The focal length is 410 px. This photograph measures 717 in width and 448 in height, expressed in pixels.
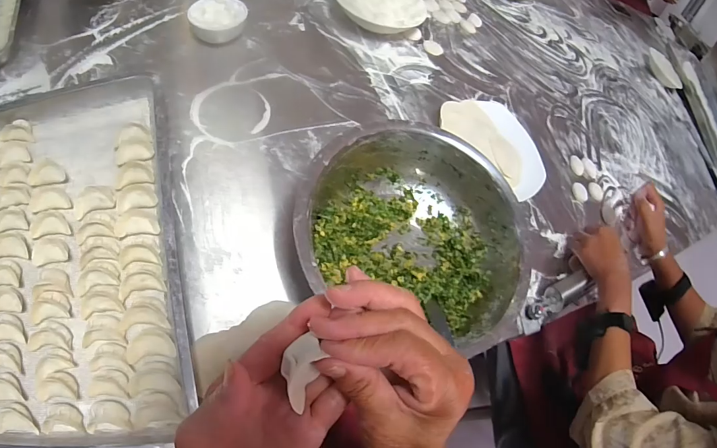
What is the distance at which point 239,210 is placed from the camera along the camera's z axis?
485mm

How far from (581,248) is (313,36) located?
1.829ft

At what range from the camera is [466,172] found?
52.0 cm

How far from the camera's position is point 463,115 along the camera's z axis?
61.7cm

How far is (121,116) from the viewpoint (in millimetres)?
488

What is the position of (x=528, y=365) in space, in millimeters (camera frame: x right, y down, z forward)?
(289, 223, 596)

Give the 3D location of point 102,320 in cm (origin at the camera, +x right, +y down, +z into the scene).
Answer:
(-26.6, 10.6, 35.9)

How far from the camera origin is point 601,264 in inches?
19.64

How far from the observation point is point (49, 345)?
34.2 cm

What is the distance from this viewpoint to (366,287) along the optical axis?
0.23m

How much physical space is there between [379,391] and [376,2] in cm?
65.6

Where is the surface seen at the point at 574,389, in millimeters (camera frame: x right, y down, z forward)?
(371, 259, 558)

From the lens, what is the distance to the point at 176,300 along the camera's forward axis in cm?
37.2

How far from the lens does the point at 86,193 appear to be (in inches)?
16.28

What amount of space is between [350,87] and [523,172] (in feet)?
1.01

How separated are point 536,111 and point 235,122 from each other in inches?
22.21

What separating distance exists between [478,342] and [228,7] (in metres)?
0.62
